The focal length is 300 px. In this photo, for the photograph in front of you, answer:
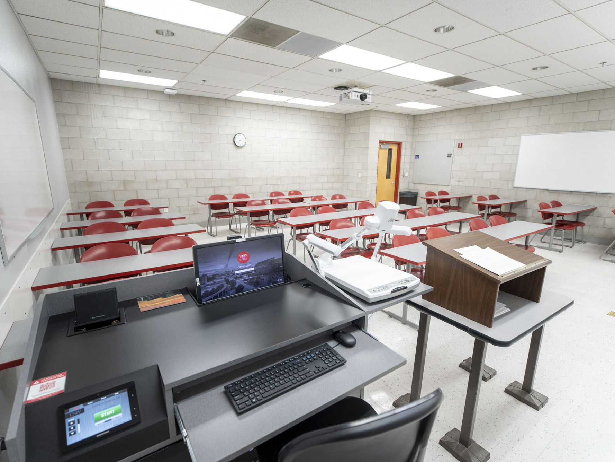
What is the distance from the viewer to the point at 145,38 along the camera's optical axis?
3.39 meters

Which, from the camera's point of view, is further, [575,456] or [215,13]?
[215,13]

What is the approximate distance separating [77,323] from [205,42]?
3.49 metres

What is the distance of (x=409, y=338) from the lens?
2747 mm

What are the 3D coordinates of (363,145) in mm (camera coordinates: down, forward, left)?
(-2422, 8447, -1593)

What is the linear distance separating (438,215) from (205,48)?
4155mm

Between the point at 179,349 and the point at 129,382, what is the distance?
0.61 ft

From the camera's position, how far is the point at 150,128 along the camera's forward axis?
6069 mm

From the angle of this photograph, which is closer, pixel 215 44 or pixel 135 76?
pixel 215 44

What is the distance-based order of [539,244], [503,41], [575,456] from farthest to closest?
[539,244] > [503,41] > [575,456]

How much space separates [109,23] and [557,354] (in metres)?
5.28

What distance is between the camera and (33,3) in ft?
8.59

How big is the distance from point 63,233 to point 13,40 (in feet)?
7.52

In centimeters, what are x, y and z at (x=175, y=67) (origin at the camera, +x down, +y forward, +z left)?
(-245, 442, 198)

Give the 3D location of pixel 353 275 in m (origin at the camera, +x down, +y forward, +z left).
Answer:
(0.24, 1.61, -0.25)

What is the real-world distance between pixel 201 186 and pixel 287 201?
7.34ft

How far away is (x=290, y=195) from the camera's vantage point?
24.6 ft

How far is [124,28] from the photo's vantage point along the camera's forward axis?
3.14 metres

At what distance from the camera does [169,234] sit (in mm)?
3483

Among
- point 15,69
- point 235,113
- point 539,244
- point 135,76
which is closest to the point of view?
point 15,69

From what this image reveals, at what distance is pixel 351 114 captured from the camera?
8771mm

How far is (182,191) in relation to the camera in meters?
6.61

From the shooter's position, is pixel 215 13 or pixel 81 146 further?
pixel 81 146
